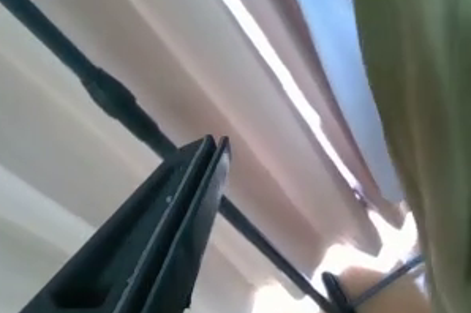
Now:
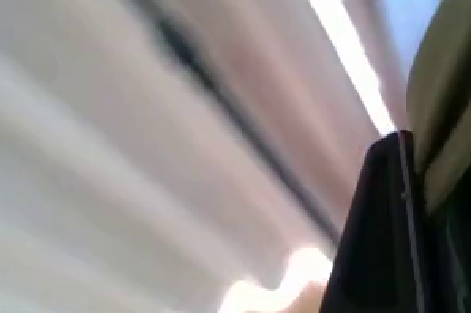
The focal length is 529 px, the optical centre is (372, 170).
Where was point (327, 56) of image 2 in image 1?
[269, 93]
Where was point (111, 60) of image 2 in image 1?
[51, 115]
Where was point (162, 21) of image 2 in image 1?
[93, 72]
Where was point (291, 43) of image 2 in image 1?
[232, 83]
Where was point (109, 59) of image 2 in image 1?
[49, 113]
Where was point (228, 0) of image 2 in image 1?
[165, 47]
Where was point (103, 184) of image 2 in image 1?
[53, 240]
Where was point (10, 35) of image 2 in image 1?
out of view
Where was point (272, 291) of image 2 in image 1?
out of view
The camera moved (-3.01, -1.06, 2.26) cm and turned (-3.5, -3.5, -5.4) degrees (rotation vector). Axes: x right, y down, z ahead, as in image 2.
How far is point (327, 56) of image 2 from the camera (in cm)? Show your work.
Same point in image 1: (269, 93)
Lens distortion: small
Without the rotation = (269, 93) rotated by (3.5, 3.5, 5.4) degrees = (310, 53)
Shift in x = 310 - 327 = -17 px
Pixels from centre = 310 - 372 = -62 px
Depth = (focal length × move right - pixels from centre × move ahead) / shift = (529 × (-3.01) - (-62) × 2.26) / (-17) = (-1592.29 - (-140.12)) / (-17) = -1452.17 / (-17) = 85.4 cm
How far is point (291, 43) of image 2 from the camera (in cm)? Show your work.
Same point in image 1: (232, 83)
Lens distortion: small
Without the rotation = (232, 83) rotated by (3.5, 3.5, 5.4) degrees = (275, 40)
Shift in x = 275 - 291 = -16 px
Pixels from centre = 275 - 372 = -97 px
Depth = (focal length × move right - pixels from centre × move ahead) / shift = (529 × (-3.01) - (-97) × 2.26) / (-16) = (-1592.29 - (-219.22)) / (-16) = -1373.07 / (-16) = 85.8 cm
